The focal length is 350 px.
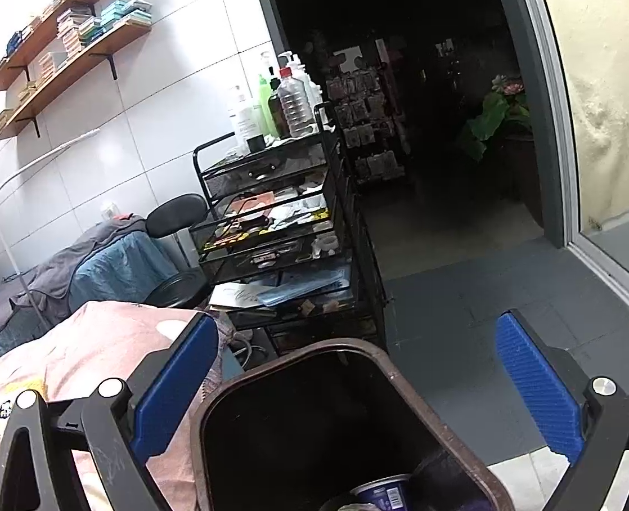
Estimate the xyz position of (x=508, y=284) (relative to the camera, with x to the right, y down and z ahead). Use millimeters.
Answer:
(799, 138, 1281)

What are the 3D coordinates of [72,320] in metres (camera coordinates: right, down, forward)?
(-0.410, 0.119, 0.472)

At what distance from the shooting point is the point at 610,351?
75.1 centimetres

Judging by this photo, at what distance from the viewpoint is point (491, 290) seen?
1296mm

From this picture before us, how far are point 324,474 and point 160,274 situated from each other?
1.134 meters

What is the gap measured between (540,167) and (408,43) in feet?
5.632

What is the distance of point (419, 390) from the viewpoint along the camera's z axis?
100.8 cm

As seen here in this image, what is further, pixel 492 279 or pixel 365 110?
pixel 365 110

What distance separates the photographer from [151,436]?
0.237 feet

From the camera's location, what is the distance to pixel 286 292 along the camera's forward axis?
81.1 cm

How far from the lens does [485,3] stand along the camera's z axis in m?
1.934

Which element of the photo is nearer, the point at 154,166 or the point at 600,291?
the point at 600,291

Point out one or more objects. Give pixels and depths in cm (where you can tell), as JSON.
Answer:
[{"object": "bin", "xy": [206, 417], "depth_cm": 31.4}, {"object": "black wire cart", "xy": [282, 214]}, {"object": "yogurt cup", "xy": [387, 494], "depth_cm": 38.2}, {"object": "stool", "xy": [176, 214], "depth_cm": 132.7}]

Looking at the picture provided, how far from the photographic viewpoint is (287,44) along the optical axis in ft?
3.645

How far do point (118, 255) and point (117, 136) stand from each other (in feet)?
1.946

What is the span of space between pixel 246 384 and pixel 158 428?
0.956ft

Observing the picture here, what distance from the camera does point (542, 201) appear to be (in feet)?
4.420

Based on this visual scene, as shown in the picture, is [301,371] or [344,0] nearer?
[301,371]
